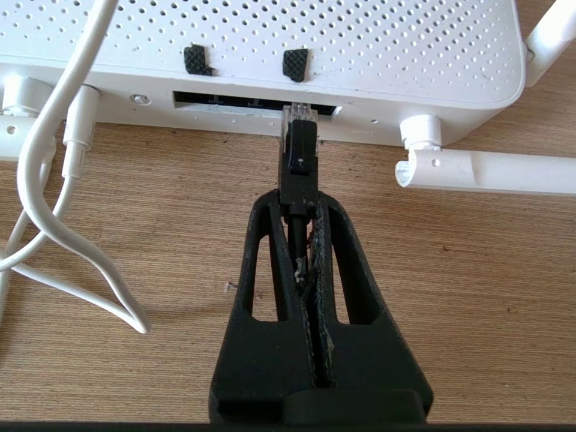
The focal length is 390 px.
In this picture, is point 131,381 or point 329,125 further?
point 329,125

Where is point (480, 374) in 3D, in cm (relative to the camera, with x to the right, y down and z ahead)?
(7.3, 6.0, 14.9)

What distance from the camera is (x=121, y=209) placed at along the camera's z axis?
0.137 metres

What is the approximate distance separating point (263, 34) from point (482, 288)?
126 millimetres

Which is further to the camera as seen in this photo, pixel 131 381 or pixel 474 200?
pixel 474 200

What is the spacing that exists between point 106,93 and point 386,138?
10.5 centimetres

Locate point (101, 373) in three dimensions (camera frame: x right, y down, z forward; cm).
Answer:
(-6.1, 5.2, 12.3)

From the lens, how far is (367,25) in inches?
5.13

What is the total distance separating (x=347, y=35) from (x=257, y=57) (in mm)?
31

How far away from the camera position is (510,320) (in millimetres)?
157

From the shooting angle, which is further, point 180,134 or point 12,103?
point 180,134

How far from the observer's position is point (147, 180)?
0.142 metres

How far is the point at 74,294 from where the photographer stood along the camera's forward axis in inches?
4.80

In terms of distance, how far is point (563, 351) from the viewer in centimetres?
15.8

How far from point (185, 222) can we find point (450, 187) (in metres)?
0.097

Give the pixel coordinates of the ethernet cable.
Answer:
(298, 149)

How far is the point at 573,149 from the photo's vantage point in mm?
185

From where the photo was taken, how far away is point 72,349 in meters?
0.123
